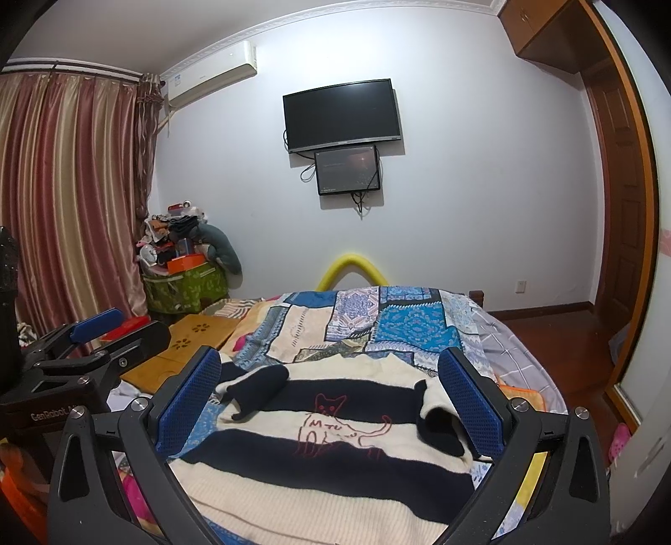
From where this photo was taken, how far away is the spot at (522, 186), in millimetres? Around 1334 mm.
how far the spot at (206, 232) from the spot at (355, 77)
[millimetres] Around 1518 mm.
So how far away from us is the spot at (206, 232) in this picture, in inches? Around 67.4 in.
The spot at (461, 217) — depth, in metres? Around 1.516 m.
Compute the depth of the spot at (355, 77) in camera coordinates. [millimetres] Around 1367 mm.
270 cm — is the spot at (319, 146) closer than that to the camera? Yes.
